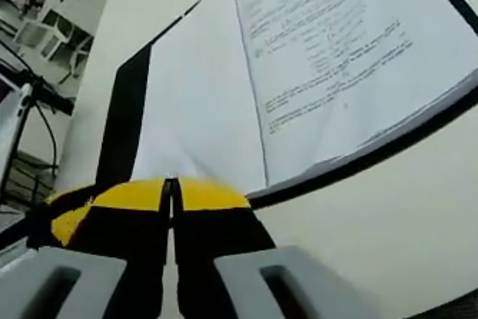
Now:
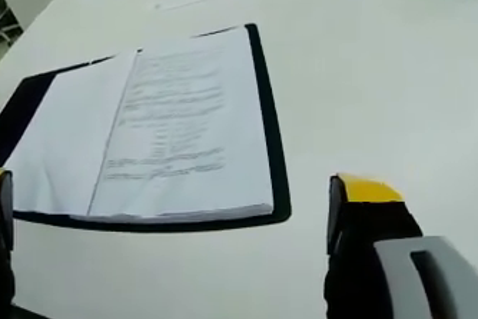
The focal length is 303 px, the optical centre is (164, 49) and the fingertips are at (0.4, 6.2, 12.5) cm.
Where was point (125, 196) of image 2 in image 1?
[308, 138]
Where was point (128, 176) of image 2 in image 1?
[299, 112]
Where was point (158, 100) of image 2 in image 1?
[285, 9]
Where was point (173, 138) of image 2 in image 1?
[330, 39]
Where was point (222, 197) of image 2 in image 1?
[435, 79]
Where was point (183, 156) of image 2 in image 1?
[356, 54]
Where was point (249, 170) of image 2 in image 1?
[445, 30]
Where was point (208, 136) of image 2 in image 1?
[371, 17]
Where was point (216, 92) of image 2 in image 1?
out of view
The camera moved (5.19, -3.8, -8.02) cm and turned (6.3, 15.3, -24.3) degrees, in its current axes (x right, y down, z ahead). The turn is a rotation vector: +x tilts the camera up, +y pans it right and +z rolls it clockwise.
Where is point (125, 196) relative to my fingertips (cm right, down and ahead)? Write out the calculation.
Same point in image 1: (308, 138)
Lens distortion: too large to triangulate
Depth ~ 27.9 cm
Right of the camera ~ -4.0 cm
Down from the camera ~ 15.0 cm
Offset = (right, down, depth) - fingertips = (-4.0, 15.0, 27.9) - (0.4, 6.2, 12.5) = (-4.4, 8.8, 15.4) cm
Between the fingers? no
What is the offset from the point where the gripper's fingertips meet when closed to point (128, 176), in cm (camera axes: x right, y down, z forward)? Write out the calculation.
Same point in image 1: (299, 112)
Lens distortion: too large to triangulate
Depth ~ 29.9 cm
Right of the camera ~ -3.9 cm
Down from the camera ~ 13.5 cm
Offset = (right, down, depth) - fingertips = (-3.9, 13.5, 29.9) - (0.4, 6.2, 12.5) = (-4.3, 7.3, 17.4) cm
Between the fingers? no
